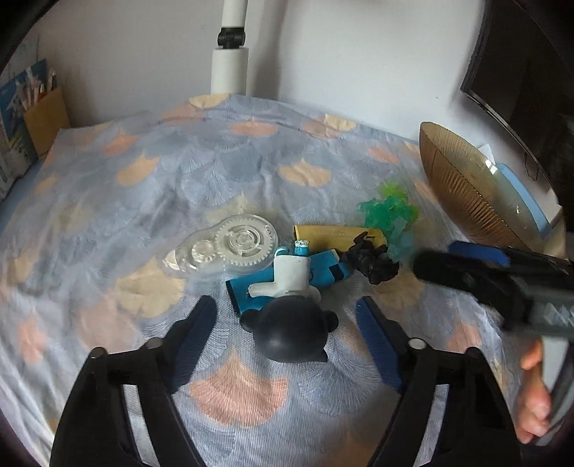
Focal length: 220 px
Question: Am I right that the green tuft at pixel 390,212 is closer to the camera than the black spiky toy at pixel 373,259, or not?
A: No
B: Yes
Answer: A

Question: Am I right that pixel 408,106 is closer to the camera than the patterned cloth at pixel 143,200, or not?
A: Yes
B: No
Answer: B

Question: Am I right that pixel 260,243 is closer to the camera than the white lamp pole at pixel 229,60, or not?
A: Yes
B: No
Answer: A

